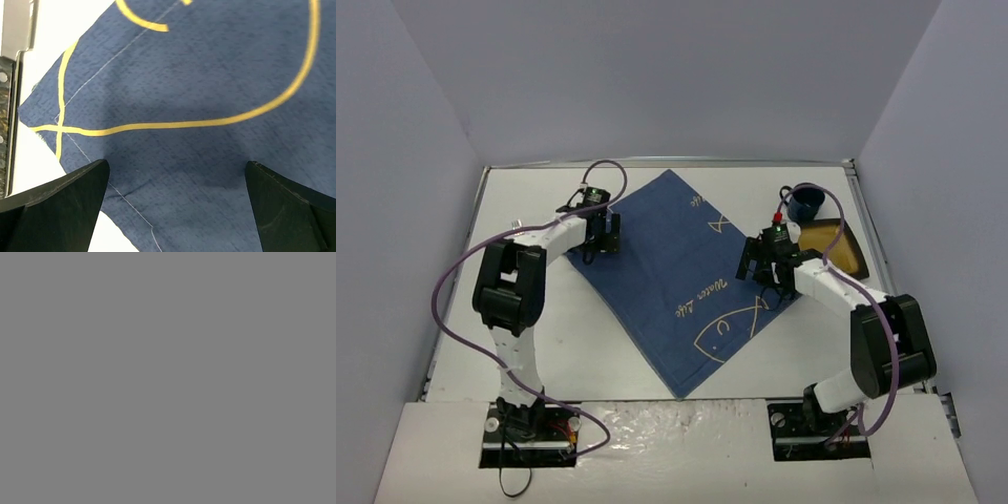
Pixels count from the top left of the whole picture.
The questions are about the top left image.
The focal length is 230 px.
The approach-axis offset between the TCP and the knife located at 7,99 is 3 centimetres.
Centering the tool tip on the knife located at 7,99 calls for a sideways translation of 11 centimetres left.
